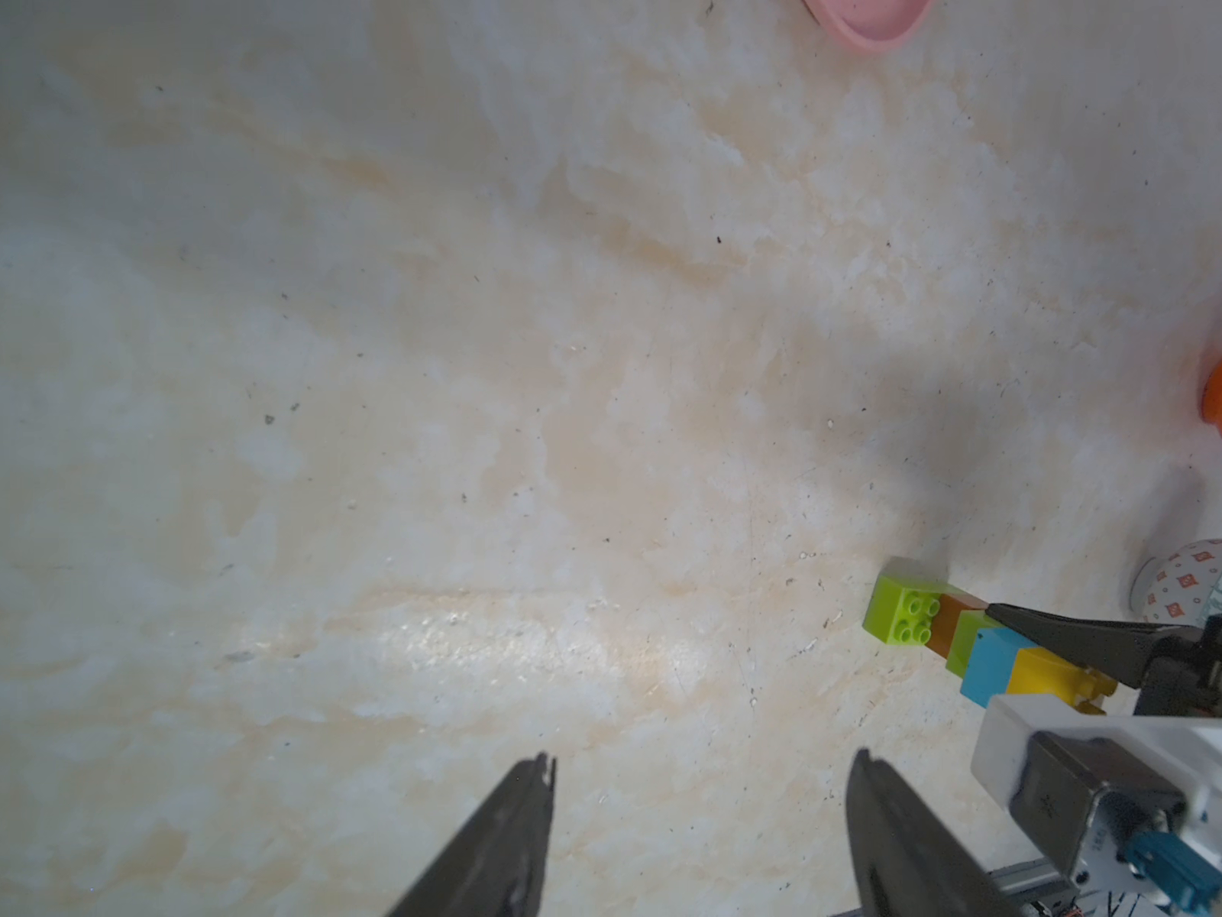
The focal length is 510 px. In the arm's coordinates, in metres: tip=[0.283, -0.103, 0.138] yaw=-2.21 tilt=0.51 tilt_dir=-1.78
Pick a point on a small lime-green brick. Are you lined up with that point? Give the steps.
Small lime-green brick: at (906, 600)
Where the gripper would land: (540, 540)
Offset right in the image ~ 0.188 m
Offset up in the image ~ -0.058 m
Image right, in the arm's axes = (cos(yaw), sin(yaw)) = (cos(-2.21), sin(-2.21)) = (-0.597, -0.803)
Image up, in the arm's axes = (-sin(yaw), cos(yaw)) = (0.803, -0.597)
Move = offset right * image right + offset up * image up = 0.188 * (-0.597, -0.803) + (-0.058) * (0.803, -0.597) = (-0.159, -0.116) m
New position = tip + move = (0.283, -0.103) + (-0.159, -0.116) = (0.124, -0.219) m
Length of the move = sqrt((-0.159)**2 + (-0.116)**2) = 0.197 m
Lined up (within 0.02 m)? 0.197 >= 0.02, so no
